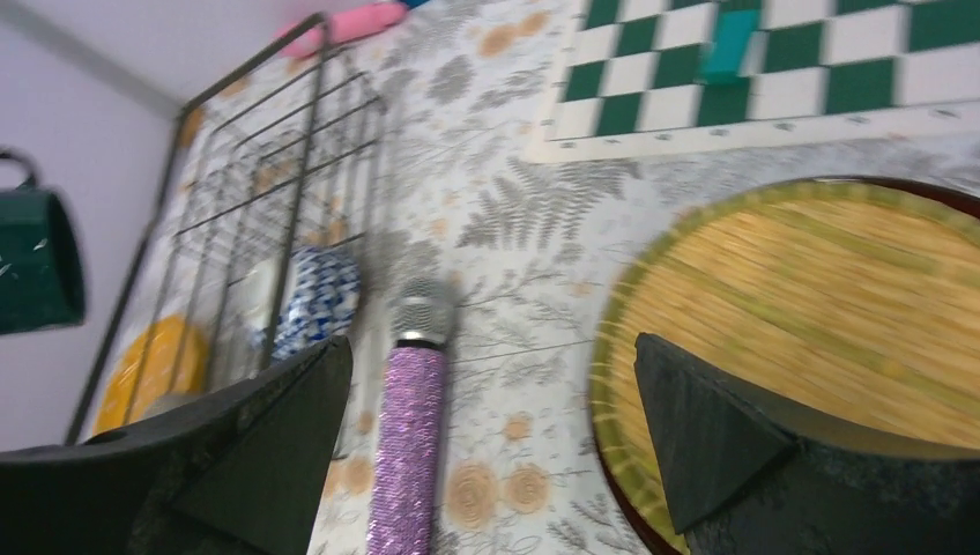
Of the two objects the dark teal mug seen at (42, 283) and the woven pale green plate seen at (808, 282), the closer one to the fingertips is the woven pale green plate.
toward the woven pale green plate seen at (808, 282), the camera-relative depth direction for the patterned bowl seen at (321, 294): closer
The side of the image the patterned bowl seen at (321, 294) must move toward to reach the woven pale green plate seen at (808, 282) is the right.
